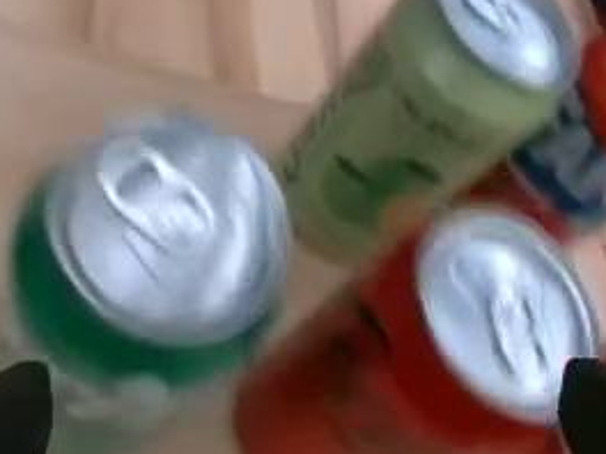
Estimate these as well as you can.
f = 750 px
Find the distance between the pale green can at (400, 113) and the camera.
25.4 centimeters
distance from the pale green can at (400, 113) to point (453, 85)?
2.2 centimeters
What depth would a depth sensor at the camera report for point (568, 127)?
28.4 centimeters
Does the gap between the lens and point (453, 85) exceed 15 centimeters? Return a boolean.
true
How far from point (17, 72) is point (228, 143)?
17.2 centimeters
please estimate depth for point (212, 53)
41.2 centimeters
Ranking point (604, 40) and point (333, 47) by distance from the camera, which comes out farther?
point (333, 47)
